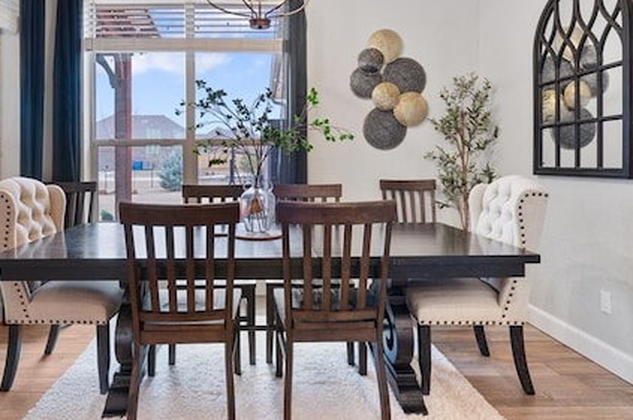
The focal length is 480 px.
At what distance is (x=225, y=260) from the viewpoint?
75.0 inches

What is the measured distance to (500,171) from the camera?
392cm

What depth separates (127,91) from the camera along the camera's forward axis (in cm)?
392

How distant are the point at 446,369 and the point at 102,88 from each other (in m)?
3.40

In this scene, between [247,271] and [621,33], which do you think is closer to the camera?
[247,271]

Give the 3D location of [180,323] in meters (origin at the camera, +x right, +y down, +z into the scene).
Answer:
(-0.56, 0.46, 1.92)

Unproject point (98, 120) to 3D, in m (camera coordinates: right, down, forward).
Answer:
(-1.90, -0.78, 3.91)

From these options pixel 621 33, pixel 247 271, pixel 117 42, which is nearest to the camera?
pixel 247 271

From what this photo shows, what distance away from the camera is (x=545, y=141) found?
3374mm

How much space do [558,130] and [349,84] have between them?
1599 mm

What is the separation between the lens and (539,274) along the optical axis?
3501 mm

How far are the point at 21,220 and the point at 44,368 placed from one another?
2.76 ft

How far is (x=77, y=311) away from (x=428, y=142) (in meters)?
3.07

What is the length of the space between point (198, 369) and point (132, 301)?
884mm

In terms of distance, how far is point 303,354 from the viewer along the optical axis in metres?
2.84

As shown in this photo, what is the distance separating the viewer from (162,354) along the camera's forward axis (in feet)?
9.04

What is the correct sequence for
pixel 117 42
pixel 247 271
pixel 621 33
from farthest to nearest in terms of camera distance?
1. pixel 117 42
2. pixel 621 33
3. pixel 247 271

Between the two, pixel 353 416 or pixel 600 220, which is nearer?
pixel 353 416

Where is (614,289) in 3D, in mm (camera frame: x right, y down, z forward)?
(1591, 418, 2802)

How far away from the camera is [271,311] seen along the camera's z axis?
262 centimetres

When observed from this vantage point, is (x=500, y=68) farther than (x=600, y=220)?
Yes

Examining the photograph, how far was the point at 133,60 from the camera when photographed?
3.90 metres

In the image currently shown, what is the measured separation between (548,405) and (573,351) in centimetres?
82
